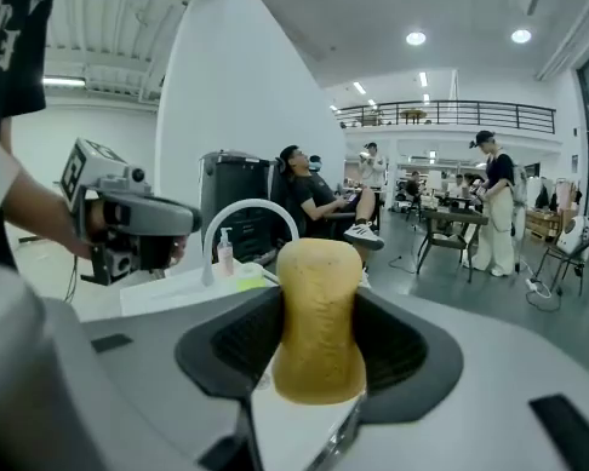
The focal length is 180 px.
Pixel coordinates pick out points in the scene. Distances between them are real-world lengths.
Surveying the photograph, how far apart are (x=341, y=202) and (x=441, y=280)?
1.284 meters

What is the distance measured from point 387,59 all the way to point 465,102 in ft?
9.894

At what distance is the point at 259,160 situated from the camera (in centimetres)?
149.2

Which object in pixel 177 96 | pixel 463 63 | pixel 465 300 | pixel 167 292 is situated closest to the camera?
pixel 167 292

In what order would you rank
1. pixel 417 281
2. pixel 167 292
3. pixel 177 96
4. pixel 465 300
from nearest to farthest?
pixel 167 292, pixel 177 96, pixel 465 300, pixel 417 281

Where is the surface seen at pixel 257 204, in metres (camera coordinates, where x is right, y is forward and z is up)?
(-0.079, 0.381, 0.065)

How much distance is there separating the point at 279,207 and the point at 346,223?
0.991 metres

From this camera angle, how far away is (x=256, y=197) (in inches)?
66.09

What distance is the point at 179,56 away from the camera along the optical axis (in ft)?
2.287

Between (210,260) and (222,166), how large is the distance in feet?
4.031

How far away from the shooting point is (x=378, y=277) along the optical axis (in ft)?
5.367

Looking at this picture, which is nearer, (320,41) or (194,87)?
(194,87)

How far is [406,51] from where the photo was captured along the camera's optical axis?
3.260 meters

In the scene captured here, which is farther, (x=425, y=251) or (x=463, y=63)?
(x=463, y=63)

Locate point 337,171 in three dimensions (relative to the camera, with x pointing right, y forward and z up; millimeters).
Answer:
(1059, 4274, 1597)

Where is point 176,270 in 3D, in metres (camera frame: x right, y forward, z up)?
(-0.766, 1.126, -0.245)

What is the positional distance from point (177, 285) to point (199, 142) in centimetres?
85.8

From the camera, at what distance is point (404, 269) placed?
5.732 ft

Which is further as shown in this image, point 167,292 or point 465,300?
point 465,300

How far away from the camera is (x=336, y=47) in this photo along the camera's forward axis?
4140 mm

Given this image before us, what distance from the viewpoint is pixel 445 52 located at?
263.0 cm

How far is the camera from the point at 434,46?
264.9cm

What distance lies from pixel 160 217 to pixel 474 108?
7.016 metres
